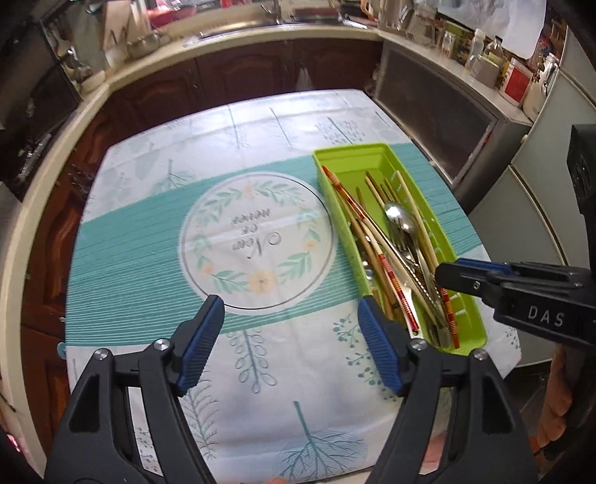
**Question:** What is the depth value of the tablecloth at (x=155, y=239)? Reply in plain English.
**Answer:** The tablecloth at (x=155, y=239) is at a depth of 0.281 m.

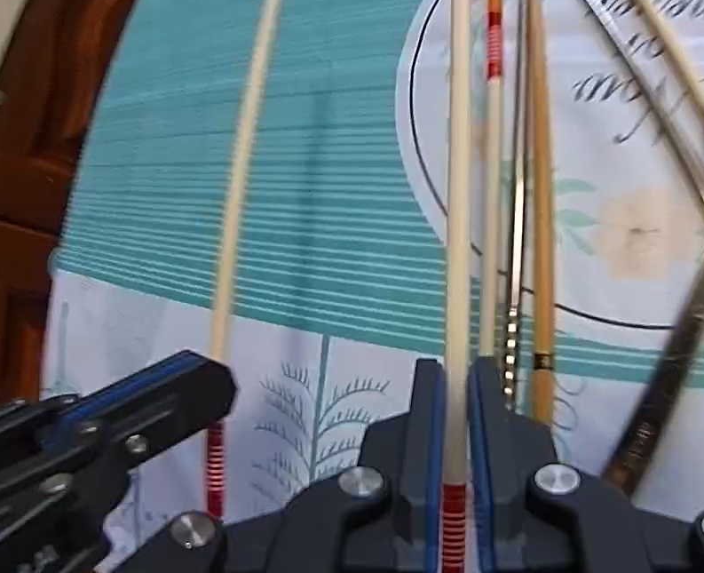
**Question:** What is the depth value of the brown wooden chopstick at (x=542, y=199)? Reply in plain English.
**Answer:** The brown wooden chopstick at (x=542, y=199) is at a depth of 0.173 m.

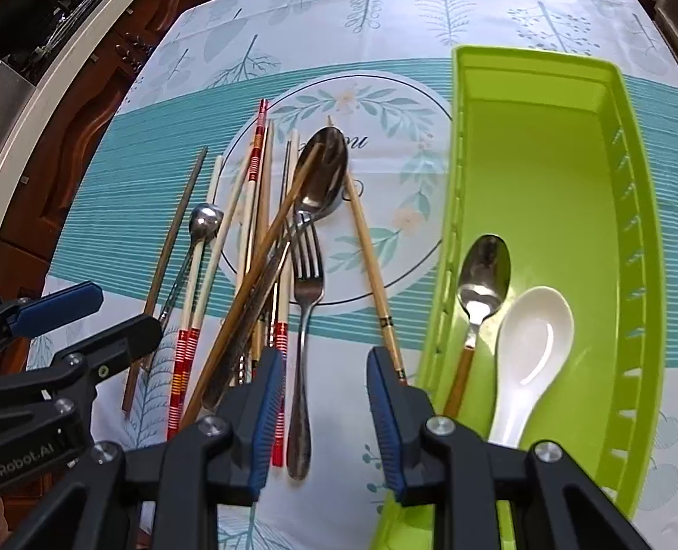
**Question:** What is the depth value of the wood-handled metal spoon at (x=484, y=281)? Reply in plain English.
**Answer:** The wood-handled metal spoon at (x=484, y=281) is at a depth of 0.180 m.

